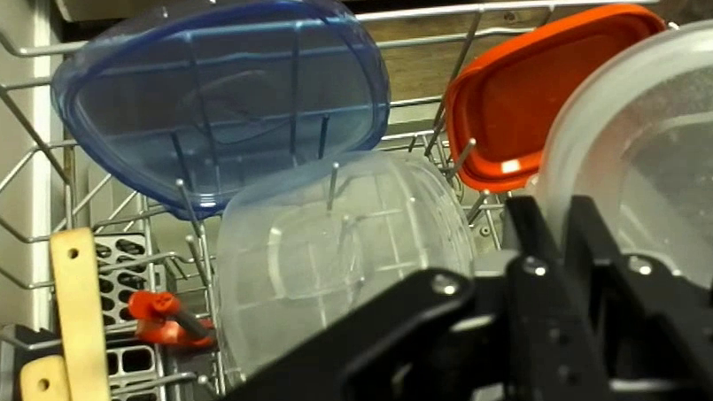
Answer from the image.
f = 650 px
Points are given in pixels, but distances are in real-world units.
1. Estimate the distance that separates point [248, 238] and point [484, 140]. Roughly is fine.
~180 mm
2. At what distance from the camera does point [213, 341] appear? Roughly is fine.
~426 mm
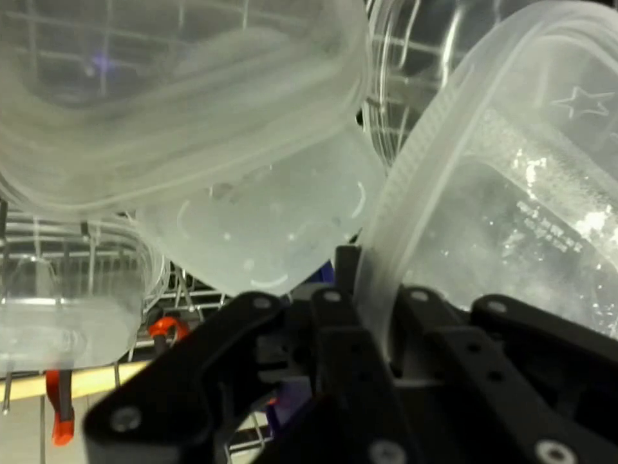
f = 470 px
3. Estimate the distance that separates point [307, 212] and point [333, 296]. Roughly is fine.
~174 mm
4. At what distance from the camera does point [297, 60] appear? Roughly is fine.
~216 mm
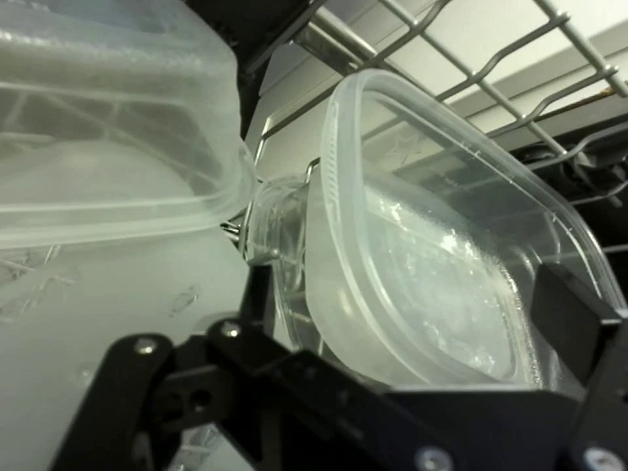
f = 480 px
5. Estimate the distance that separates point [83, 118] and point [411, 182]. Roughly is fine.
~188 mm
6. At what distance from the camera does point [619, 195] appear? Roughly is fine.
~297 mm
